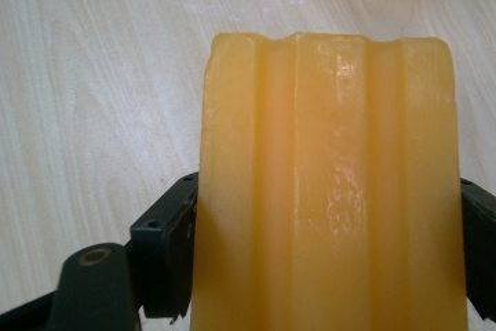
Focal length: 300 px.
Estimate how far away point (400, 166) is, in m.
0.077
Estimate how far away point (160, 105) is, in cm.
16.0
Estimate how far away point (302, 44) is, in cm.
8.1
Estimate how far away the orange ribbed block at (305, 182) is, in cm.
7.8
